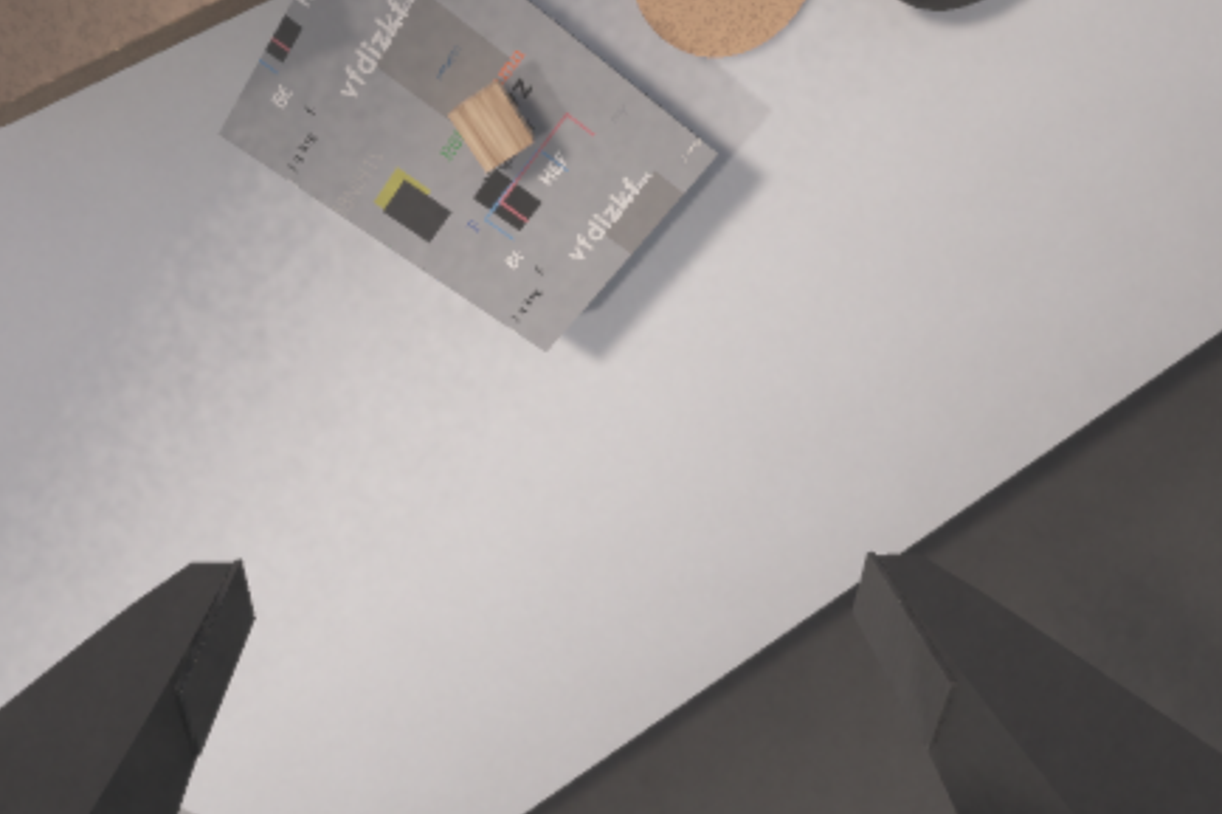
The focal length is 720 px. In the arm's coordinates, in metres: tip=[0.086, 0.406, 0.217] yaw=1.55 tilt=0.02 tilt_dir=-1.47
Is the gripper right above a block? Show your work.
Block: at (491, 125)
Spot straight below the gripper: (535, 165)
Error right in the picture ≈ -0.022 m
Error up in the picture ≈ 0.026 m
Picture right, in the arm's axes = (cos(yaw), sin(yaw)) = (cos(1.55), sin(1.55)) = (0.021, 1.000)
Picture up, in the arm's axes = (-sin(yaw), cos(yaw)) = (-1.000, 0.021)
Move = error right × picture right + error up × picture up = -0.022 × (0.021, 1.000) + 0.026 × (-1.000, 0.021) = (-0.026, -0.021) m
New position = tip + move = (0.086, 0.406) + (-0.026, -0.021) = (0.060, 0.385) m
Distance to move = √((-0.026)² + (-0.021)²) = 0.033 m
Lined up (within 0.02 m)? 0.033 ≥ 0.02, so no
